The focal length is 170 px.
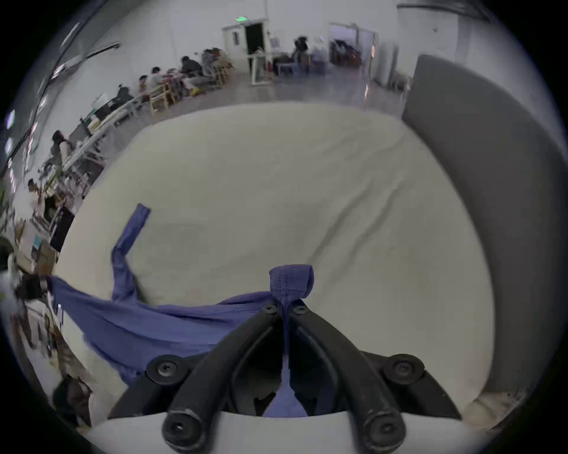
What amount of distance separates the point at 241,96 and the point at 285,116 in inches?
109.51

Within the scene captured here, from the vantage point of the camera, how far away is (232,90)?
114.29 inches

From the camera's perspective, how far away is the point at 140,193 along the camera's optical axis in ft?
1.583

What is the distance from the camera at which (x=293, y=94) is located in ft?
8.110

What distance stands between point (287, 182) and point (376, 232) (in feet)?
0.905

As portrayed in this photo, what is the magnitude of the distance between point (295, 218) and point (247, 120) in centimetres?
62.9

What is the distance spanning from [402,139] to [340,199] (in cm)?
61.6

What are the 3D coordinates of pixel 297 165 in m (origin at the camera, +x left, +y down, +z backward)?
(-0.042, -0.192, -0.504)

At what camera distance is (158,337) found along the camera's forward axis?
7.07 inches

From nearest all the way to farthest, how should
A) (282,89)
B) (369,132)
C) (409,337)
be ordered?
(409,337) < (369,132) < (282,89)

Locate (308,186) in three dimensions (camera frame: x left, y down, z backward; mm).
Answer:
(-70, -114, -457)

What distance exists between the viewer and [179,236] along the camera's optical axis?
38.5 cm

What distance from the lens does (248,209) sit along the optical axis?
0.420 meters

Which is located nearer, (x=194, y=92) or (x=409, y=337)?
(x=409, y=337)

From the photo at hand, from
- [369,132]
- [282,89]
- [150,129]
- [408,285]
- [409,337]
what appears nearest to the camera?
[409,337]

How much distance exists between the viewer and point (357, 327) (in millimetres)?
274

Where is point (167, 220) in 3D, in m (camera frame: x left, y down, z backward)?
(0.338, -0.020, -0.412)

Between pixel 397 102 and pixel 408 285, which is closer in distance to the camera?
pixel 408 285

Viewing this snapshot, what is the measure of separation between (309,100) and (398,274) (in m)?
2.938

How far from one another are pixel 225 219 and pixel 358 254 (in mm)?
331

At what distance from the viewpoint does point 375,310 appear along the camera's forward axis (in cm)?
28.7

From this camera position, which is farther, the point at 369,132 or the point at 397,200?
the point at 369,132

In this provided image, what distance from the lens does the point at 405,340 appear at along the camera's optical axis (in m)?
0.244
